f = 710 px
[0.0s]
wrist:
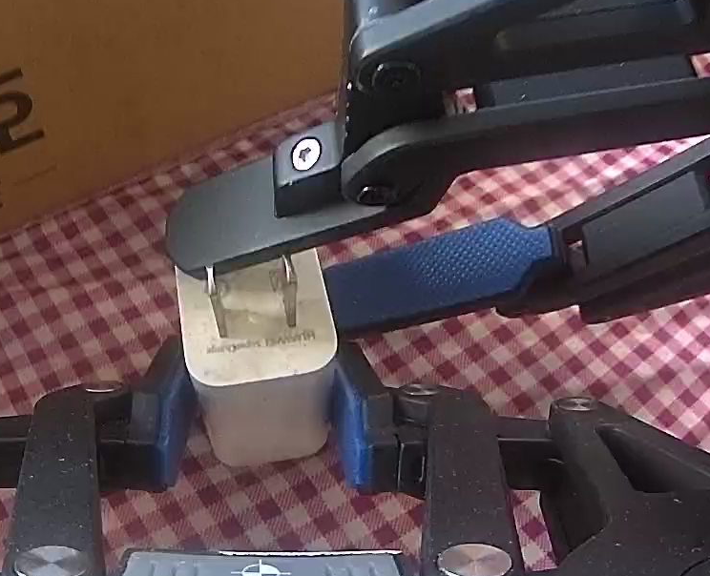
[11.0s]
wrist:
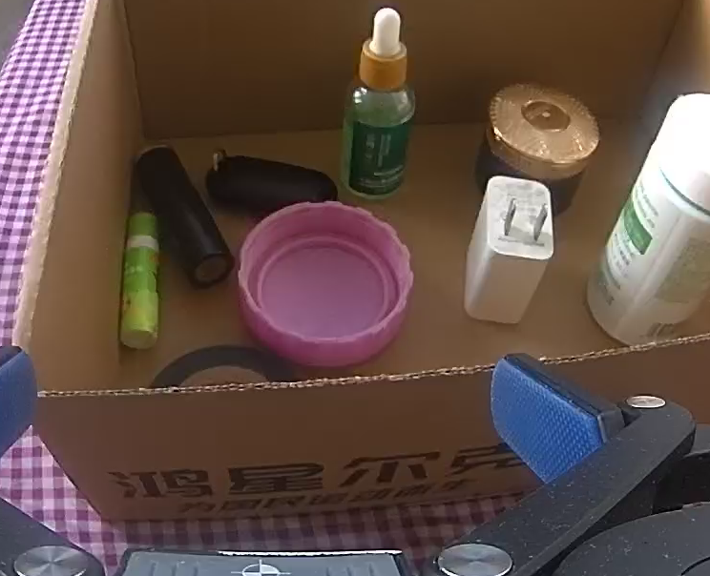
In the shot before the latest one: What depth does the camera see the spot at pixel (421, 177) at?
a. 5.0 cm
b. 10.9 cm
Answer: b.
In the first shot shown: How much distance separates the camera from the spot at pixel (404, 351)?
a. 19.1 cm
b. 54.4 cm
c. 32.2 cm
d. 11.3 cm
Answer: a.
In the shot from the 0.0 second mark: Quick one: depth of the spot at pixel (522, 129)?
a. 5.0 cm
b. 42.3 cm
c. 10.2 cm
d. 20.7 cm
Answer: c.
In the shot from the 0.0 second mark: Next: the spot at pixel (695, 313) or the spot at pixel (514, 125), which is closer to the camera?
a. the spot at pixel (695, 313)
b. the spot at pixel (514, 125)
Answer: b.
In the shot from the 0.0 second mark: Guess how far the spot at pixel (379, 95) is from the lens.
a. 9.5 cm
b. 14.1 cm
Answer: a.
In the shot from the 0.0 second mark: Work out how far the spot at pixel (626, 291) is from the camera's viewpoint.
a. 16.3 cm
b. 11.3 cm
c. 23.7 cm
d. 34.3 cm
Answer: a.
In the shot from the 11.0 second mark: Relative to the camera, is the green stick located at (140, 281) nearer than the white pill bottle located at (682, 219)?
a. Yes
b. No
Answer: b.
